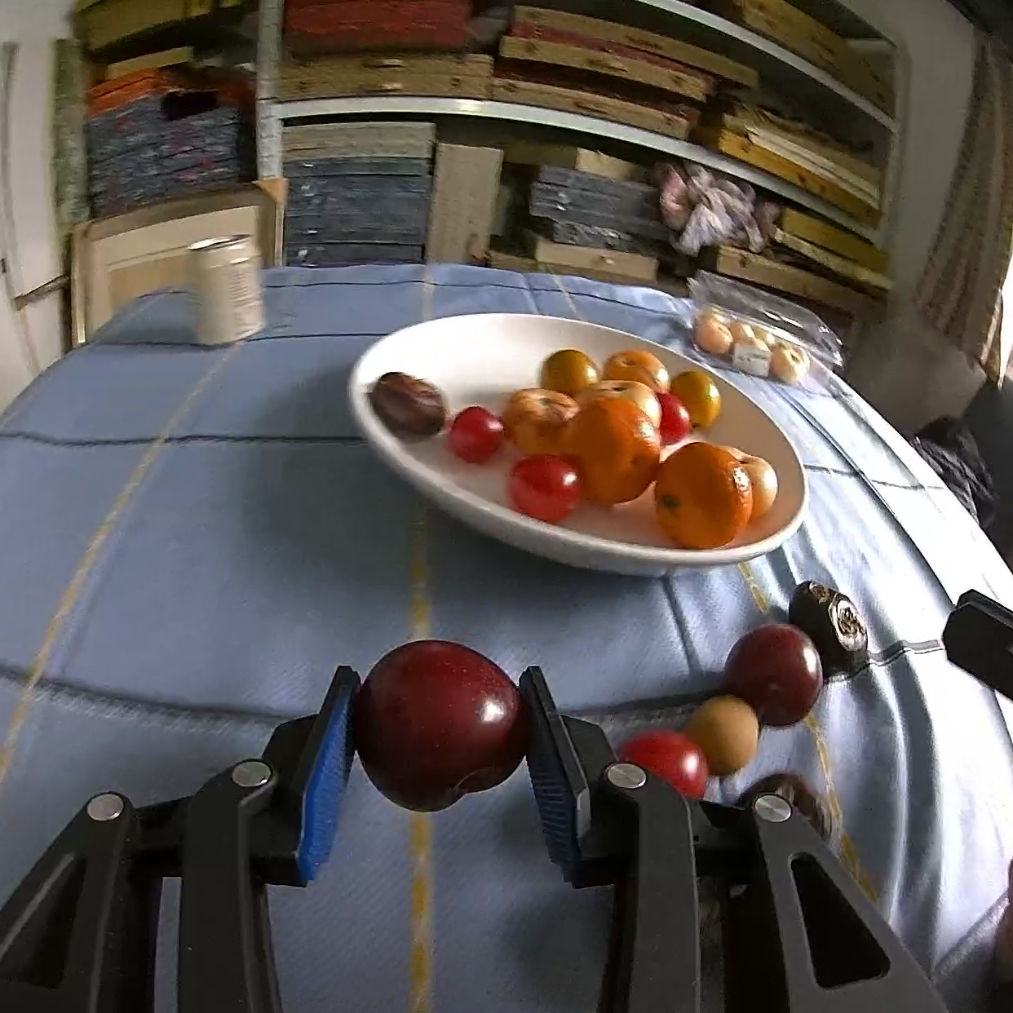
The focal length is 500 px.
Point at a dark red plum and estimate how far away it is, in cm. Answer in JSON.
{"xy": [439, 724], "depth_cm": 9.8}
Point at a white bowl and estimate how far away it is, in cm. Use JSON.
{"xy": [439, 341], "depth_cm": 31.0}
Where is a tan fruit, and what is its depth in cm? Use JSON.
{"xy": [724, 734], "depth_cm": 13.4}
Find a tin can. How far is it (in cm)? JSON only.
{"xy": [227, 288], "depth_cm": 33.3}
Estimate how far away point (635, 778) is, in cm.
7.5
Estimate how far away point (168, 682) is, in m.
0.159
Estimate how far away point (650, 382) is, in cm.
27.0
